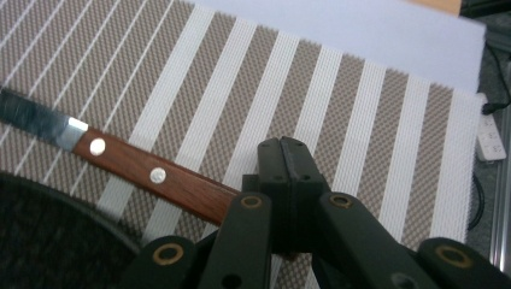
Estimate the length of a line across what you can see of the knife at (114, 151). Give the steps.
Actual size ~ 1.2 cm
Endpoints: (106, 169), (120, 140)
Size in the image = sqrt((120 - 106)**2 + (169 - 140)**2) = 32 px
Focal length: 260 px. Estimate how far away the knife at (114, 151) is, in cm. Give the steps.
Depth = focal length * actual size / size in the image = 260 * 1.2 / 32 = 9.8 cm
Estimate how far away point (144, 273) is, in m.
0.049
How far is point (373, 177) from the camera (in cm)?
11.5
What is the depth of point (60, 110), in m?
0.116
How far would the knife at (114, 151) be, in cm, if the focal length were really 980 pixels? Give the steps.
Depth = focal length * actual size / size in the image = 980 * 1.2 / 32 = 36.8 cm
